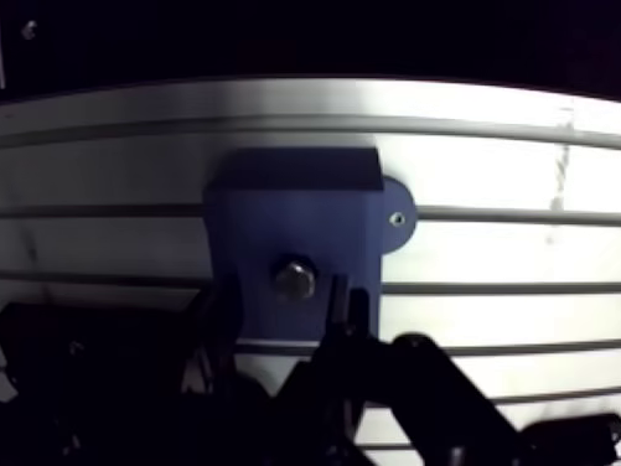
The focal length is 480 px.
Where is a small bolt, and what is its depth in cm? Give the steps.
Location: (295, 275)
Endpoints: (274, 280), (315, 280)
Size in the image = 315 - 274 = 41 px
Actual size ≈ 1.7 cm
Distance = focal length * actual size / size in the image = 480 * 1.7 / 41 = 19.9 cm
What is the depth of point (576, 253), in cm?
28.2
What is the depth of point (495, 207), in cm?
26.6
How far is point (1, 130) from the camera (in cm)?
23.3
